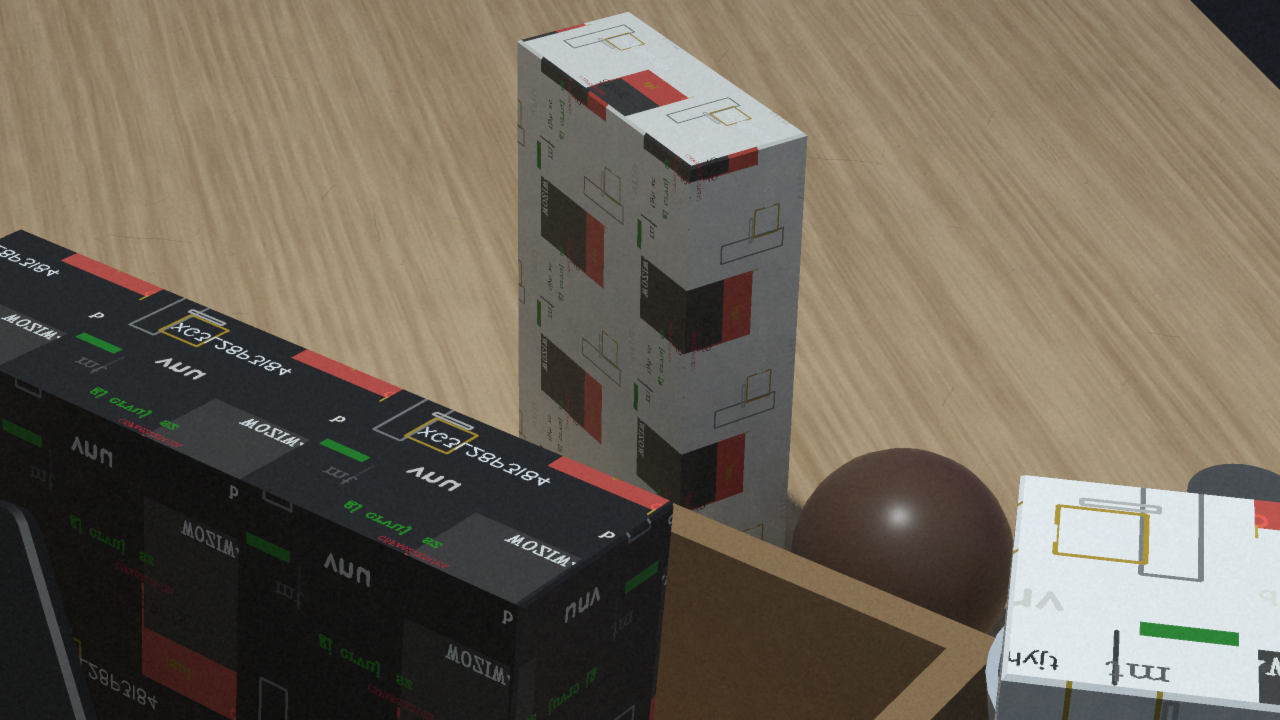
So how far away from us is the ball at pixel (913, 533) in this picture?
83.2cm
How far off is the box at pixel (658, 271) from whoever took this picture?
82.9cm
Depth estimate for pixel (323, 671), please.
64.0cm
Is pixel (466, 54) or is pixel (818, 595) the farther one from the camera?
Pixel (466, 54)
Answer this for the image: pixel (517, 468) closer to the camera than pixel (1133, 146)? Return a boolean.
True
